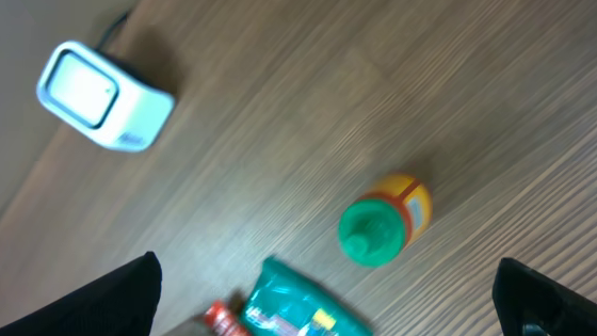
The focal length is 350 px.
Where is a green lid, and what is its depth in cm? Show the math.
Pixel: (371, 223)
Edges: (372, 200), (372, 266)
Apparent size = 266 - 200 = 66 px
Actual size ≈ 4.4 cm
Distance = focal length × actual size / apparent size = 350 × 4.4 / 66 = 23.3 cm
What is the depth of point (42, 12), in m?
0.409
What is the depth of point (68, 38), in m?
0.453
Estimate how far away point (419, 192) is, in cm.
30.0
